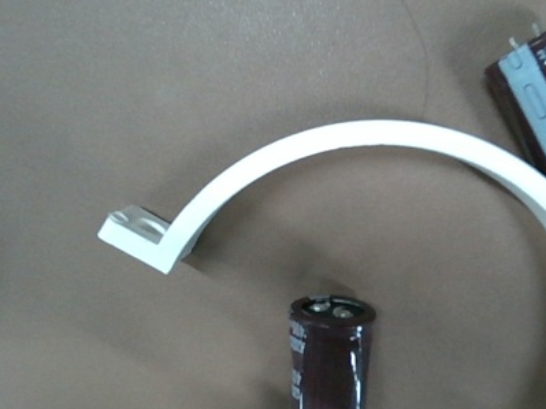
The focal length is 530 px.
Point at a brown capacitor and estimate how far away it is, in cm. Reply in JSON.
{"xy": [327, 389], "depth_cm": 16.7}
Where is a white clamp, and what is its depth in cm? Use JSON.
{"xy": [535, 185], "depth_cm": 16.0}
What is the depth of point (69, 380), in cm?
20.5
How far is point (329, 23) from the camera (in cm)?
17.1
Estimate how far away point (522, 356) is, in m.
0.196
